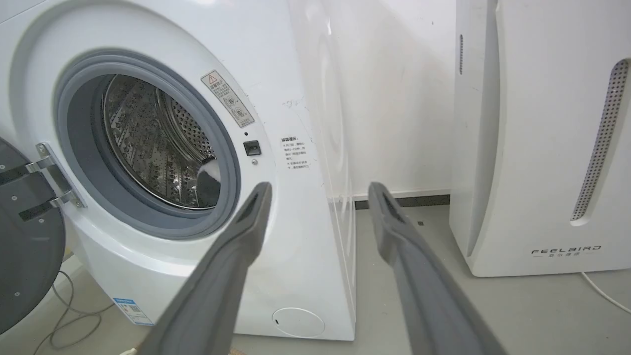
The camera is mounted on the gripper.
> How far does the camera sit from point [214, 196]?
638 millimeters
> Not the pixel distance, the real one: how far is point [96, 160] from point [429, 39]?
853 millimeters
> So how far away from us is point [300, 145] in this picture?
327 millimeters
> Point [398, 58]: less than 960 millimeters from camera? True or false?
True
